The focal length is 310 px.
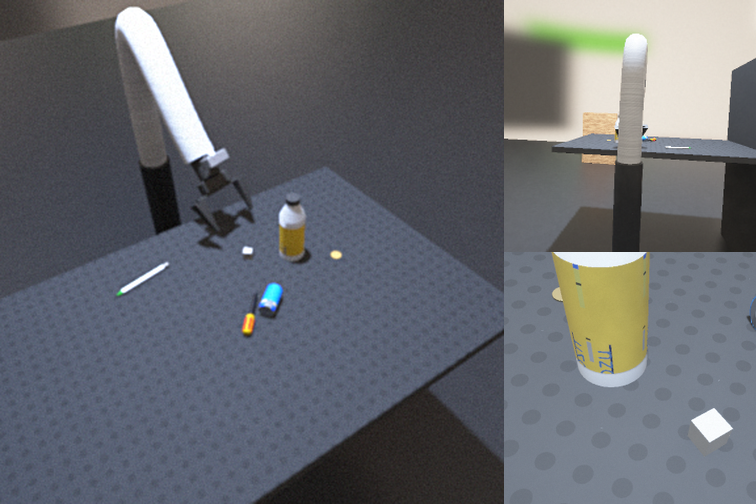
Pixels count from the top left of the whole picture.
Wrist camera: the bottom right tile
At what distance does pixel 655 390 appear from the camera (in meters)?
0.238

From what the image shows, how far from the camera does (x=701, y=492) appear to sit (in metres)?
0.182

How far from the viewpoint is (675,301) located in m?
0.314

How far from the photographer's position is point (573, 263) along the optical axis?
173 millimetres

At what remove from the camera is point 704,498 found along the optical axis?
179 mm

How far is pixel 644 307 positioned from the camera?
20.7cm
